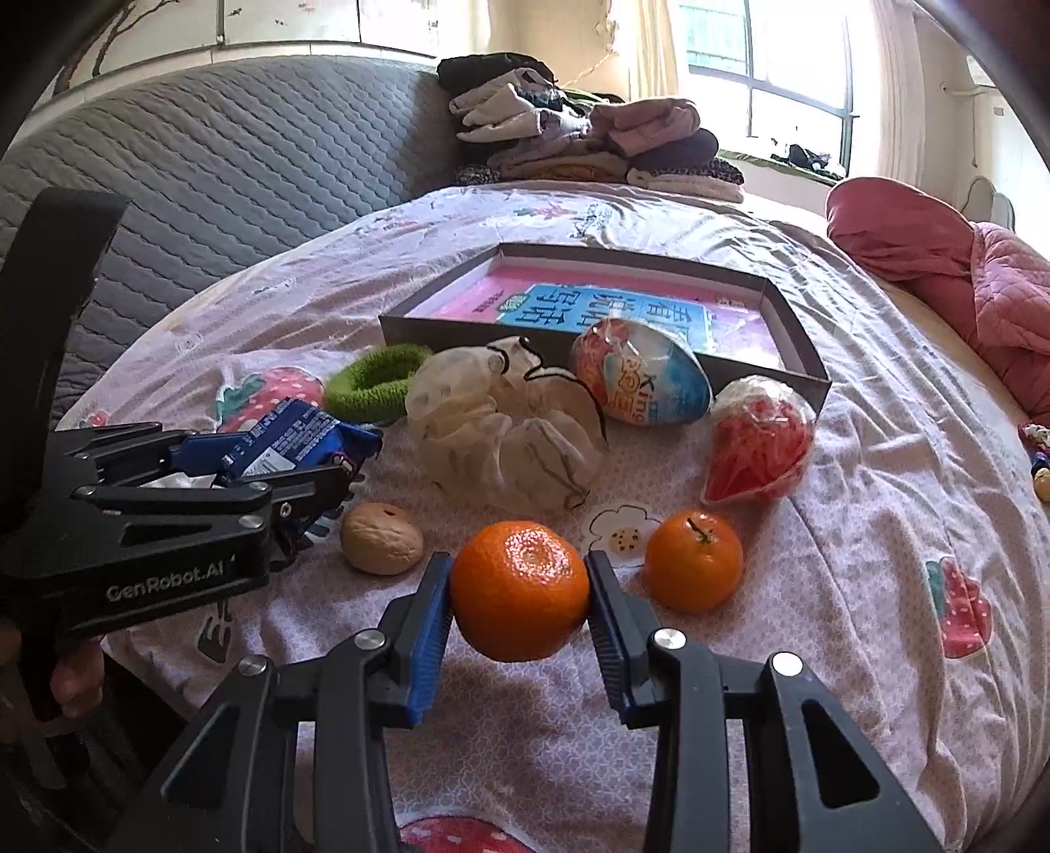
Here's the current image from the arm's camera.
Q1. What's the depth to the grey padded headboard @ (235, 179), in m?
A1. The grey padded headboard @ (235, 179) sits about 0.508 m away.

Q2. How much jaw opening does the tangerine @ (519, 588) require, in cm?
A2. The tangerine @ (519, 588): about 3.6 cm.

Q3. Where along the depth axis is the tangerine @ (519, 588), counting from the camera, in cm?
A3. Looks like 9.5 cm.

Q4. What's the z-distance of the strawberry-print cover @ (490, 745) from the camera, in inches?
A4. Roughly 4.0 in from the viewpoint.

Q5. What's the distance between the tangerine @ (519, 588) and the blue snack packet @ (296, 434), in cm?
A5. ~12.1 cm

